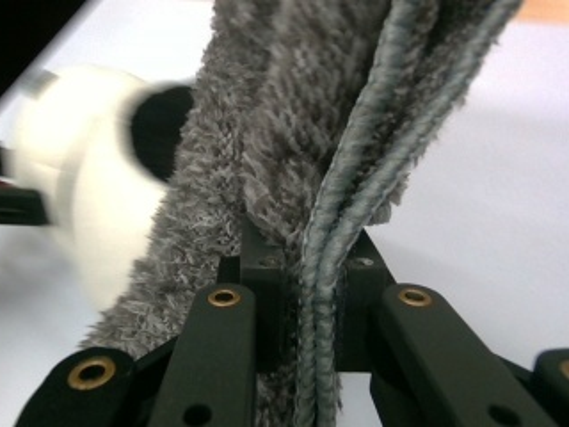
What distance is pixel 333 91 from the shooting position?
0.081 metres

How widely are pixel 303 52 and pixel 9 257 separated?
0.397 m

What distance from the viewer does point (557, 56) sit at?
0.270 metres

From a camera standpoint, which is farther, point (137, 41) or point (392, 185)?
point (137, 41)

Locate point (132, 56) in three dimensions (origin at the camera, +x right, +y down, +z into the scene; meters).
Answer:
(-0.181, -0.188, 0.450)

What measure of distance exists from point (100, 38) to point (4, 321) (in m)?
0.373

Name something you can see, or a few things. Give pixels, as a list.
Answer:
- panda (93, 178)

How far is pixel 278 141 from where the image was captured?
0.285 ft

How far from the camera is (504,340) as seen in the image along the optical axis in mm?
204

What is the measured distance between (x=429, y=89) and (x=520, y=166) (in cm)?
20.2

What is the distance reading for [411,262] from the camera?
0.778 feet

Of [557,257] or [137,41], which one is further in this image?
[137,41]

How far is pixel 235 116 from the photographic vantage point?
99 mm

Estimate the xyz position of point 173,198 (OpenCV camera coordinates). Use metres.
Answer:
(-0.035, -0.005, 0.119)

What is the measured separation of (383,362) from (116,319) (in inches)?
3.55

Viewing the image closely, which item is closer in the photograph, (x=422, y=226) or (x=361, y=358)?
(x=361, y=358)

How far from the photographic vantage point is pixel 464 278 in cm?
22.4

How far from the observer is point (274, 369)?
79 millimetres
